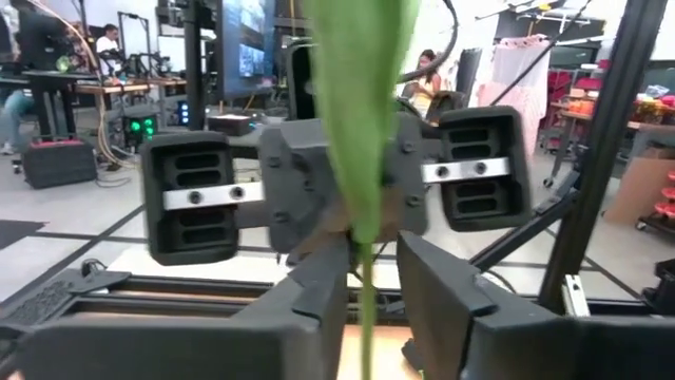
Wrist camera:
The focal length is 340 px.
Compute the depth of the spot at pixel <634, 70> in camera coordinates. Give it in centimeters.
41.8
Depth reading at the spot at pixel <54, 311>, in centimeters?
46.5
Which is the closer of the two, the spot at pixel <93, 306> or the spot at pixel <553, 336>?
spot at pixel <553, 336>
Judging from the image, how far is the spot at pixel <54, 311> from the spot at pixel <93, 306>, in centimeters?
4.4
